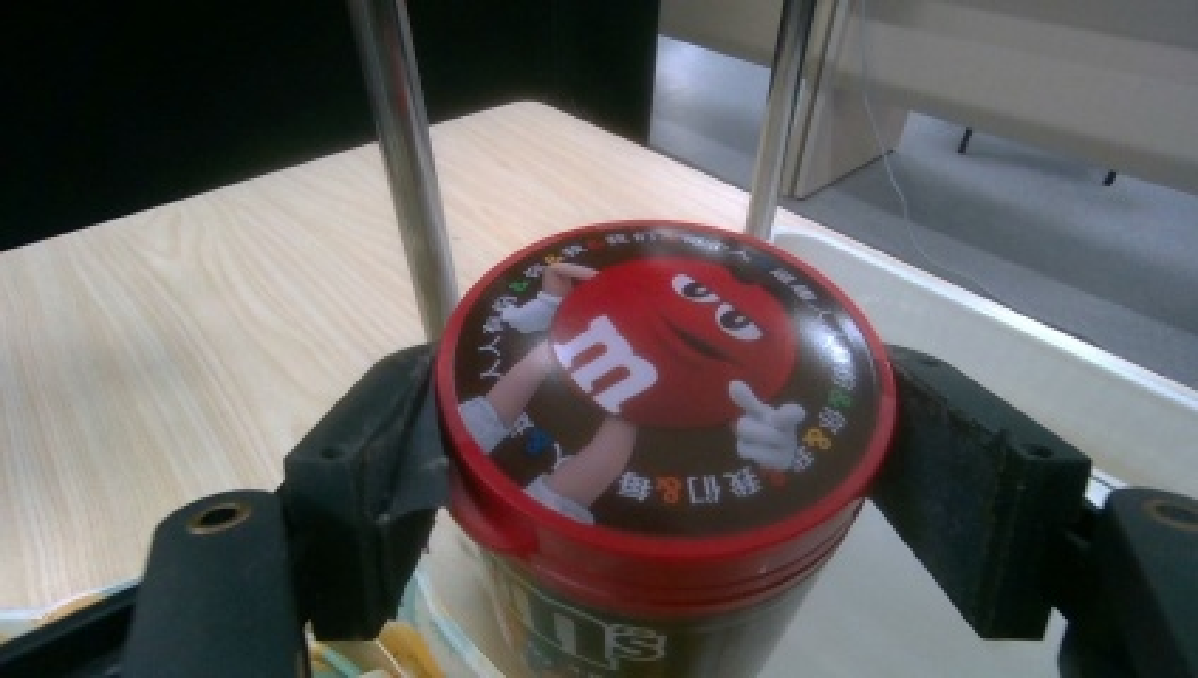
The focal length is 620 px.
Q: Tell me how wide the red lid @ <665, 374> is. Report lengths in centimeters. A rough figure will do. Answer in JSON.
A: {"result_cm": 6}
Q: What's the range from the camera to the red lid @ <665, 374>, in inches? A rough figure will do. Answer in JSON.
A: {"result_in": 3}
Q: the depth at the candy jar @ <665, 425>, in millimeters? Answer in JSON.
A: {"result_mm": 77}
